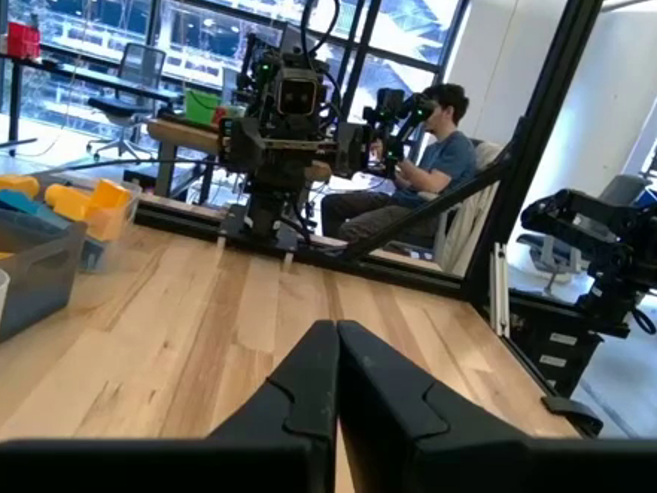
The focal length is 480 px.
**Camera-to-spot at pixel x=15, y=399 range? Roughly is fine. Tell me briefly.**
Depth: 0.32 m.

**how about the spot at pixel x=219, y=383, is it farther than 0.7 m from the camera
Answer yes or no.**
no

**Is the spot at pixel x=218, y=283 nearer than 0.25 m to the camera or not? Answer yes or no.**
no

**Does the camera see the spot at pixel x=554, y=428 from a shorter distance than the spot at pixel x=274, y=191? Answer yes or no.**
yes

**does the spot at pixel x=270, y=243 sit closer to the lens than the spot at pixel x=48, y=341 does
Answer yes or no.**
no

**The spot at pixel x=218, y=283 is how far from the spot at pixel x=270, y=243? Roughly is fine. Answer in a sentence.**
My estimate is 0.16 m.

